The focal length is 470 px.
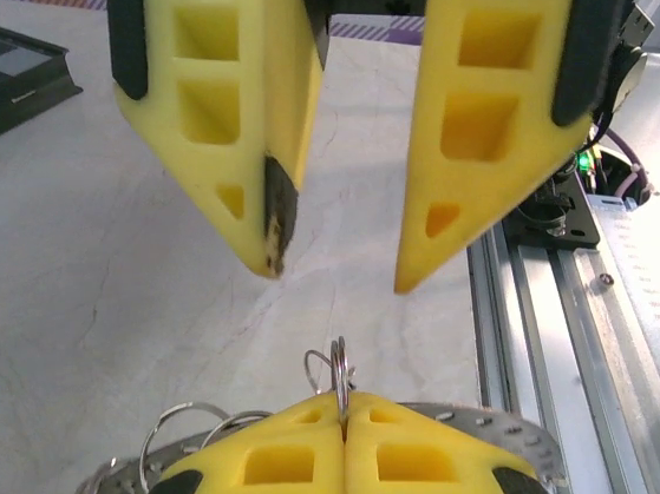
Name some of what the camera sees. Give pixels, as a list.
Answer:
- thin wire ring [341, 368]

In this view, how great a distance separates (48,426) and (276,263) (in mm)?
225

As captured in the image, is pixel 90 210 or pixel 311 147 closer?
pixel 90 210

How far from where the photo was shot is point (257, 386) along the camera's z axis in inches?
10.21

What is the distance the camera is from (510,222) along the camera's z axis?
34.7 cm

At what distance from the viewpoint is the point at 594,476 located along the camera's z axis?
233 millimetres

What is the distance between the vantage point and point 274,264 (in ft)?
0.267

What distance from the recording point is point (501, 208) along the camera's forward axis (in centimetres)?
7.0

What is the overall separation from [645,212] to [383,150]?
228 millimetres

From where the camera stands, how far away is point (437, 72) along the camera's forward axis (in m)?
0.067

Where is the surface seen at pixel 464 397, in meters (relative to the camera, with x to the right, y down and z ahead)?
(0.076, 0.085, 0.259)

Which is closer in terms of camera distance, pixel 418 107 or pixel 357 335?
pixel 418 107

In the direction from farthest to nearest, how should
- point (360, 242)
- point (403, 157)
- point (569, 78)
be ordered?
1. point (403, 157)
2. point (360, 242)
3. point (569, 78)

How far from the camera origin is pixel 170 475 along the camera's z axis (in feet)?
0.209

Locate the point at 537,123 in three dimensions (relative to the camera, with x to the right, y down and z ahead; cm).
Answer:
(3.0, -1.8, 6.6)

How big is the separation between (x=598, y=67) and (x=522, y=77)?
0.010 m

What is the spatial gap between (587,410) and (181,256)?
0.271 meters

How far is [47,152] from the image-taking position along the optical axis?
0.392 metres
